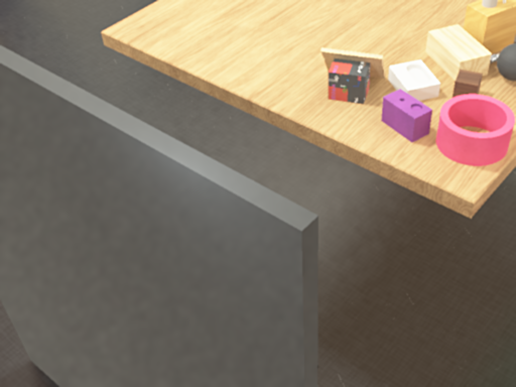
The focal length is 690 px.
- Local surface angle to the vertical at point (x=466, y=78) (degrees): 88
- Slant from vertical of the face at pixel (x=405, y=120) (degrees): 1
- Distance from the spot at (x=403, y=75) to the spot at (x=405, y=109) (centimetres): 11.3
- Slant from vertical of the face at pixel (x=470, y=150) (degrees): 0
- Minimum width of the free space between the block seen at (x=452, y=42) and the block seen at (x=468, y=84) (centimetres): 1.4
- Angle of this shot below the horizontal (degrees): 43
